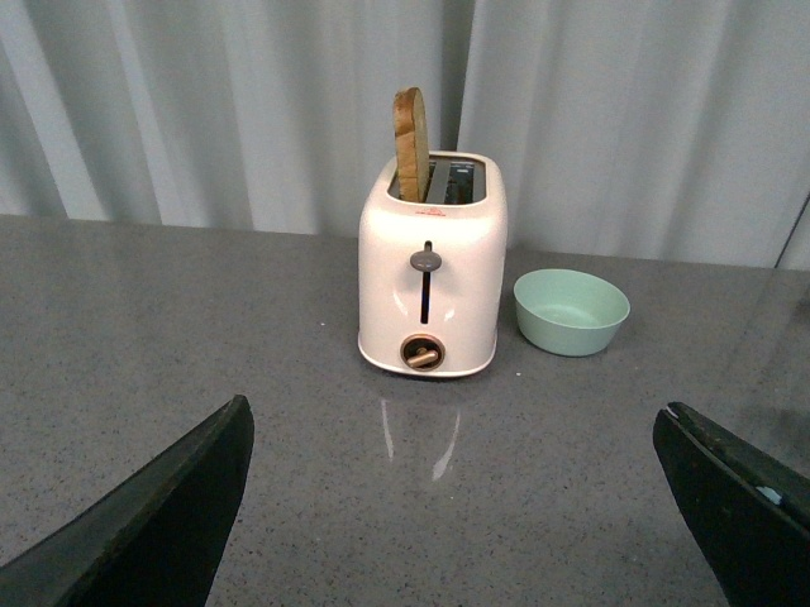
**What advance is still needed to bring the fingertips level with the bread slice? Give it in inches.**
15.6 inches

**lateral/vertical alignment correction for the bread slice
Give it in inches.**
left 0.1 inches / up 0.2 inches

